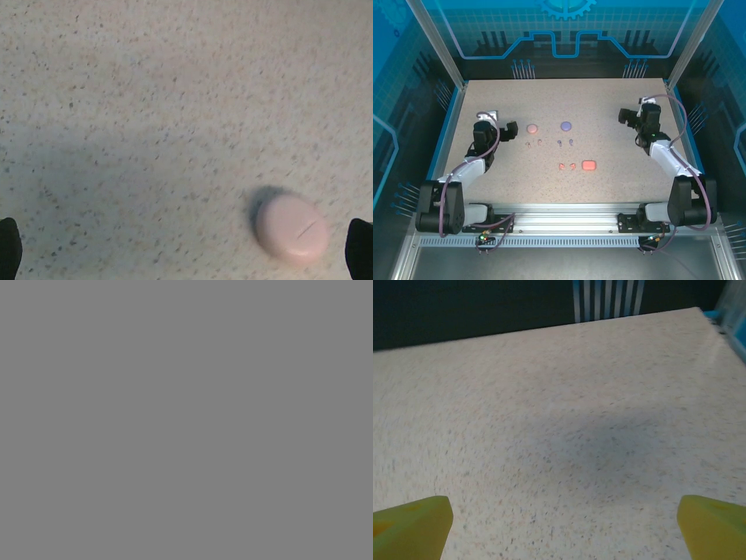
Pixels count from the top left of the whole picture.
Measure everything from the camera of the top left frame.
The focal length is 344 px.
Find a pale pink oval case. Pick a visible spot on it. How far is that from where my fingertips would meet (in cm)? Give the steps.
Where the fingertips would meet: at (183, 238), depth ≈ 9.3 cm
Pale pink oval case: at (292, 229), depth ≈ 22.6 cm
Forward = object depth - fingertip depth = 22.6 - 9.3 = 13.3 cm
Right of the fingertips ≈ 7.4 cm
Down from the fingertips ≈ 4.3 cm
Straight-line distance = √(forward² + right² + down²) = √(13.3² + 7.4² + 4.3²) = 15.8 cm
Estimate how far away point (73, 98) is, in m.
0.282
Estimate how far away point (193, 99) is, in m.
0.307
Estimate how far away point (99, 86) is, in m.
0.295
